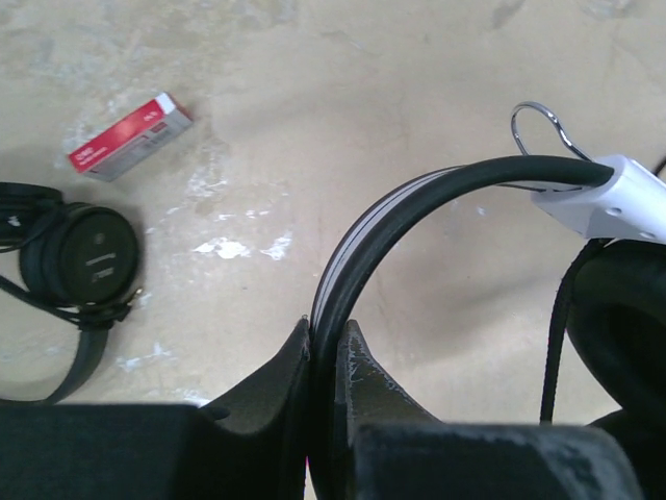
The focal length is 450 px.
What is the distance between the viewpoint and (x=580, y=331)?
0.18 m

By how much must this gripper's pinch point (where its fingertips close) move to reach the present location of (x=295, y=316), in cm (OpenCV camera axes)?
(-2.9, 2.4, 19.4)

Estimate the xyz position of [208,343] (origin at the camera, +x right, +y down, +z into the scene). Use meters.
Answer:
(-0.093, 0.070, 0.341)

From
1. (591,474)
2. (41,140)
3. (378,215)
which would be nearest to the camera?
(591,474)

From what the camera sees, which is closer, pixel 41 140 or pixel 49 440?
pixel 49 440

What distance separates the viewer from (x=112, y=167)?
0.32 m

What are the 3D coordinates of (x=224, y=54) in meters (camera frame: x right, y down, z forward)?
(-0.079, -0.143, 0.332)

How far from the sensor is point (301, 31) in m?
0.33

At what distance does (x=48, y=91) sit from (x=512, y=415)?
16.82 inches

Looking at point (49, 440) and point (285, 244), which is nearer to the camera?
point (49, 440)

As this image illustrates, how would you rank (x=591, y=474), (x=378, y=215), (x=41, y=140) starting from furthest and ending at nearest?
(x=41, y=140), (x=378, y=215), (x=591, y=474)

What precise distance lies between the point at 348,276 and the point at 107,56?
0.980 feet

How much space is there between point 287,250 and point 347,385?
0.824 feet

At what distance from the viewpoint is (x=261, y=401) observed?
83 millimetres

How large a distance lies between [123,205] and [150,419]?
33.3 centimetres

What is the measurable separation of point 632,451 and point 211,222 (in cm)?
28.5

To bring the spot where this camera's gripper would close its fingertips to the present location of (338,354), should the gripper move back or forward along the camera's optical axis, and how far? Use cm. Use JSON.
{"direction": "back", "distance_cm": 3.5}

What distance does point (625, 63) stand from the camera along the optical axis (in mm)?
339

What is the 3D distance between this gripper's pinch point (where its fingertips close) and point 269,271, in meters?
0.20

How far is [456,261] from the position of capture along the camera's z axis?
0.34 m

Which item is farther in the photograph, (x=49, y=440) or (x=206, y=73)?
(x=206, y=73)

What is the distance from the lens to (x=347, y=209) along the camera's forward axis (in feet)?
1.11

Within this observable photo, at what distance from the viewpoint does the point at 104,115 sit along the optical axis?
13.04 inches

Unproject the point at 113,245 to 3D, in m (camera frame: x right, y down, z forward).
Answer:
(-0.146, -0.003, 0.305)

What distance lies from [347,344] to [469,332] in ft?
0.83

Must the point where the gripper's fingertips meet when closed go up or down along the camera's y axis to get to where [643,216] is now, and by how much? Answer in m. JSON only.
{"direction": "up", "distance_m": 0.037}

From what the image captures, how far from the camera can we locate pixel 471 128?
1.111ft
